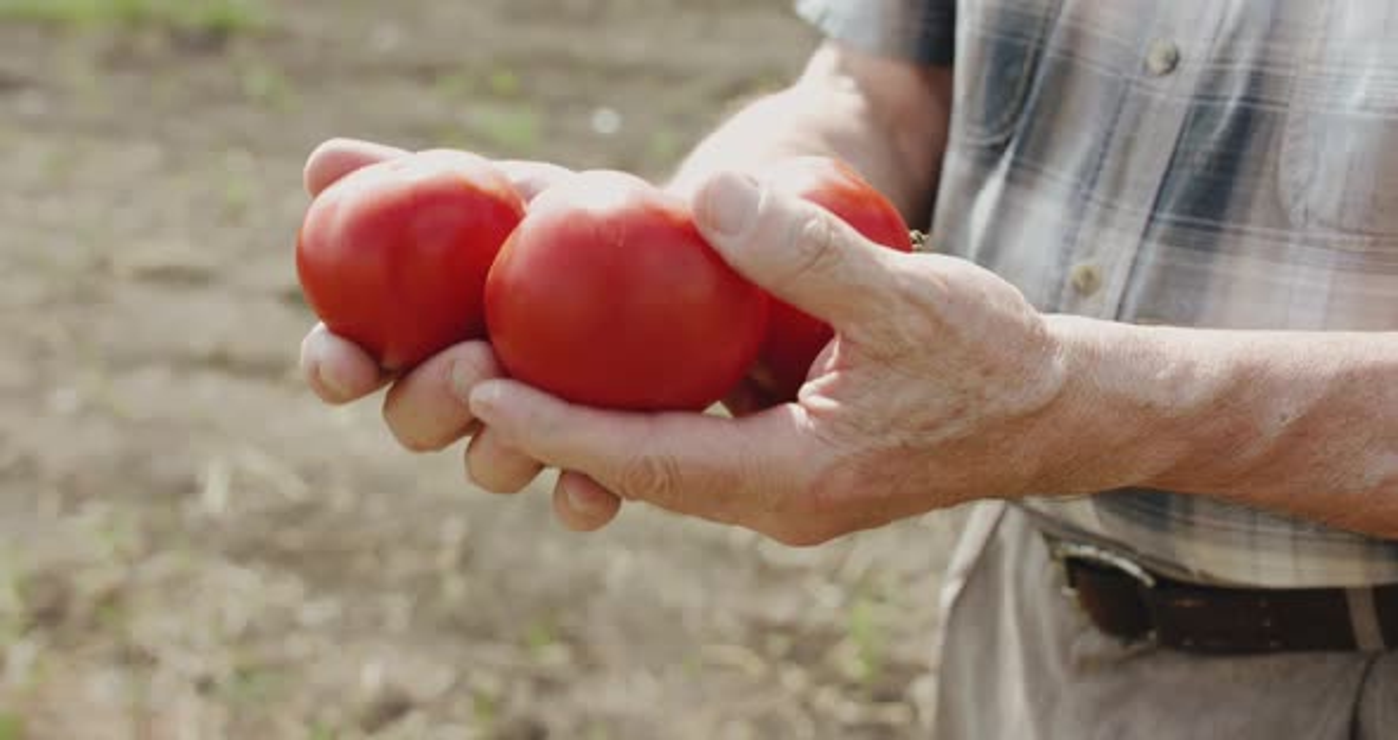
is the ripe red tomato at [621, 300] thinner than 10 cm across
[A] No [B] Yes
[B] Yes

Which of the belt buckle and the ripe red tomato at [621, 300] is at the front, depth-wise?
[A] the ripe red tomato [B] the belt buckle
[A] the ripe red tomato

